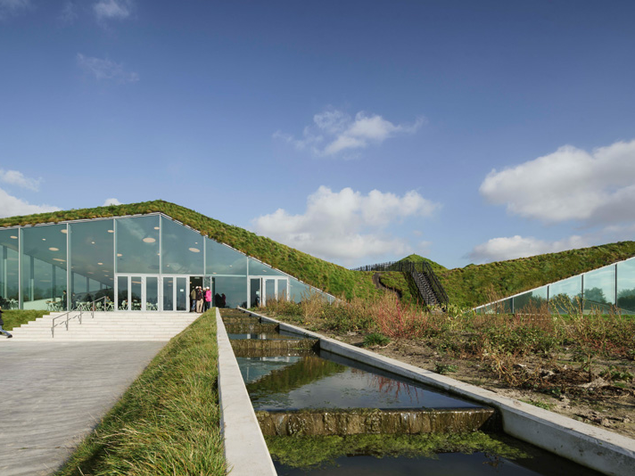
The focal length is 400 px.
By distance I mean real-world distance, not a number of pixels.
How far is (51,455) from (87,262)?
855 inches

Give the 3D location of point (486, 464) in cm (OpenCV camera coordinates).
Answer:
(121, 163, 289)

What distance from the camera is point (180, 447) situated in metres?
2.33

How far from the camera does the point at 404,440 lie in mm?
3298

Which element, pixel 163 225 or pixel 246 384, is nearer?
pixel 246 384

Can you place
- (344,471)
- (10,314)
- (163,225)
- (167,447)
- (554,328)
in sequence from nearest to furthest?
(167,447), (344,471), (554,328), (10,314), (163,225)

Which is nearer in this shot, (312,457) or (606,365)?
(312,457)

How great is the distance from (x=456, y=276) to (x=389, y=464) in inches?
1105

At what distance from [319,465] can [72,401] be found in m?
5.34

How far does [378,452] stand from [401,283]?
26.3 m

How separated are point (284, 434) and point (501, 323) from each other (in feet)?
17.0

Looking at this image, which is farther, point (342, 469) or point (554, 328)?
point (554, 328)

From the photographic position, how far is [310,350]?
7.87 meters

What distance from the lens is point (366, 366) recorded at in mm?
6007

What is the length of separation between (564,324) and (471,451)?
15.8 feet

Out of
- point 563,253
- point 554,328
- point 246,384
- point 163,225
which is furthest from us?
point 563,253

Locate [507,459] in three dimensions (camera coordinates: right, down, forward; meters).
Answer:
(1.40, 1.64, 2.97)

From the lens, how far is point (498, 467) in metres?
2.85

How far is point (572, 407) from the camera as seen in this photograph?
3609 millimetres

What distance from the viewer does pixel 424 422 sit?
11.4ft

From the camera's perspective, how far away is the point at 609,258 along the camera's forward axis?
25631mm

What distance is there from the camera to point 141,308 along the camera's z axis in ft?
75.6

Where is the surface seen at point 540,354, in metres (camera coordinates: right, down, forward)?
(3.07, 1.61, 5.56)
